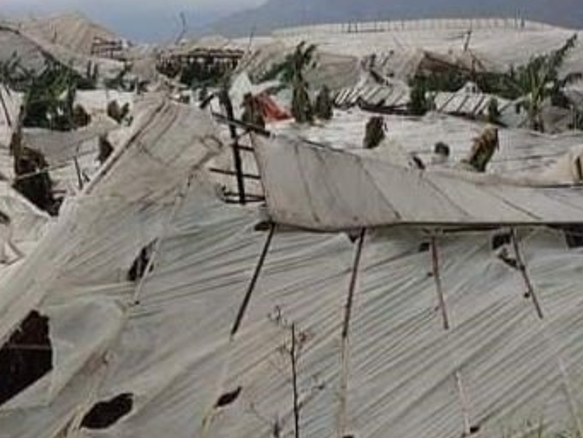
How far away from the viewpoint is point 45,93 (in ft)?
60.4

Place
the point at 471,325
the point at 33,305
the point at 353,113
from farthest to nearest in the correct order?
the point at 353,113 > the point at 471,325 > the point at 33,305

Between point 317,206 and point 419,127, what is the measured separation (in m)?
10.4

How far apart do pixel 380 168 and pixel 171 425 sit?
1.73 metres

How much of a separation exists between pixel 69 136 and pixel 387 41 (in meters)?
21.1

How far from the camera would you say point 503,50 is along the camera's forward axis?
28.6m

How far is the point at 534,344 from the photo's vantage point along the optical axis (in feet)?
18.8

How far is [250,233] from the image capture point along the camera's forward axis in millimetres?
5094

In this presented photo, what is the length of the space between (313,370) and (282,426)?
32 centimetres

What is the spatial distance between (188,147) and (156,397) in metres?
1.17

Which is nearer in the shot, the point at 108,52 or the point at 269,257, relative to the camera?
the point at 269,257

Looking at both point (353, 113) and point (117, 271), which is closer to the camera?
point (117, 271)

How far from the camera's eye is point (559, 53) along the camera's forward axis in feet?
66.4

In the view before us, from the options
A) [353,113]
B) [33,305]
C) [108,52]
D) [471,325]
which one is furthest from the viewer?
[108,52]

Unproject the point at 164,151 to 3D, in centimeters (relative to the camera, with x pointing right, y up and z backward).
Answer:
(-58, 31, -506)

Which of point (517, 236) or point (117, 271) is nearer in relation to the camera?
point (117, 271)

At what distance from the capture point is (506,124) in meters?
18.7

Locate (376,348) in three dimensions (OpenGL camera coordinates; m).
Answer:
(0.40, -0.61, -5.23)

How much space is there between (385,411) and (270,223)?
1.03 meters

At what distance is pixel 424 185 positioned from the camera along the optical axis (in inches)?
228

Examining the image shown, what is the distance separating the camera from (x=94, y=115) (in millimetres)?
16055

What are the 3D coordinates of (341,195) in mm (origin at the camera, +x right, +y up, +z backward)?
(238, 111, -5386)

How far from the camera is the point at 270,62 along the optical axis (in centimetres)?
2899
